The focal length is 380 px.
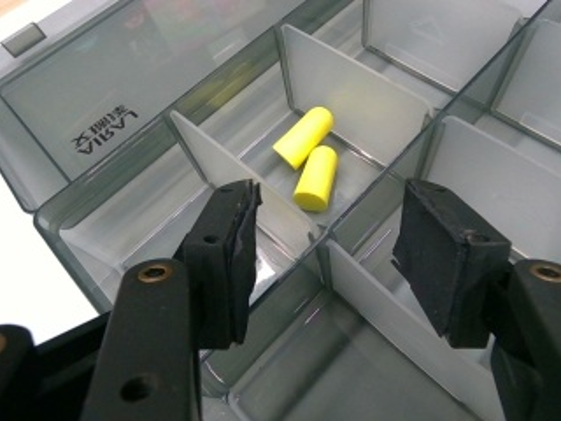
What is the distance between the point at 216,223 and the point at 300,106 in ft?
0.34

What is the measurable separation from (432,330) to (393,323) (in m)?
0.02

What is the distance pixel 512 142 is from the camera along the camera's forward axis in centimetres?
14.1

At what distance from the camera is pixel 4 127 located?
0.19 metres

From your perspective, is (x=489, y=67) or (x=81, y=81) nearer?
(x=489, y=67)

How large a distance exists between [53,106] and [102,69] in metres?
0.03

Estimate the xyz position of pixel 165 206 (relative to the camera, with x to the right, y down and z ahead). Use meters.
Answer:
(-0.045, -0.002, 0.151)

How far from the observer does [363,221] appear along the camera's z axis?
4.35 inches

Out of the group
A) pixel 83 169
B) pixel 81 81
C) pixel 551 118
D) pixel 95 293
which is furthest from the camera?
pixel 81 81

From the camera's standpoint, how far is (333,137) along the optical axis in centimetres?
15.2

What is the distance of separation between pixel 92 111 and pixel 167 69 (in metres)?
0.04

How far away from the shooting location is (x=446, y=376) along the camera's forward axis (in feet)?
0.31

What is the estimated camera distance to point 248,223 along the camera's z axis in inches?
2.90

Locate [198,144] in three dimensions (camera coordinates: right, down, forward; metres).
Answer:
(-0.025, -0.020, 0.119)

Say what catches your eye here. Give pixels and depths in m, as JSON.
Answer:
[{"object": "box", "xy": [370, 113], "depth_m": 0.125}]

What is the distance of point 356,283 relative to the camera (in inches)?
3.70

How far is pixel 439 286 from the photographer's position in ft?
0.21

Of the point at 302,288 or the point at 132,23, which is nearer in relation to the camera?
the point at 302,288
